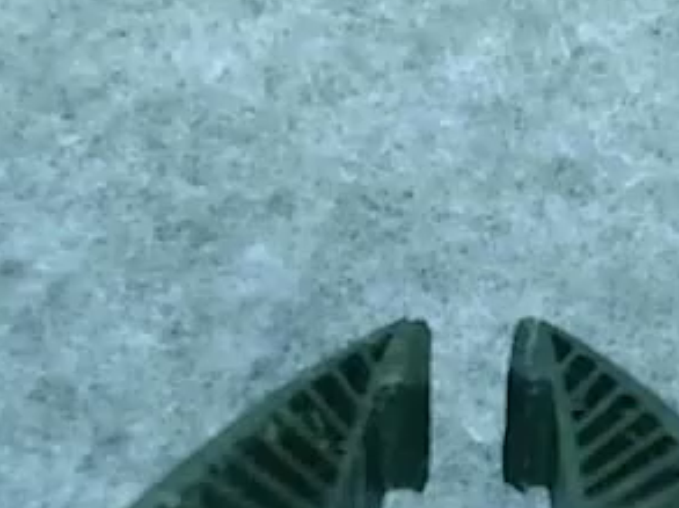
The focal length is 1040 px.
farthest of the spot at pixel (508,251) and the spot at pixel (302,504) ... spot at pixel (508,251)
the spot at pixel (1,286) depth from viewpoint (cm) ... 14.6
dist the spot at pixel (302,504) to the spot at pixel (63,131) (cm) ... 7.0
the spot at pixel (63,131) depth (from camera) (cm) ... 14.7
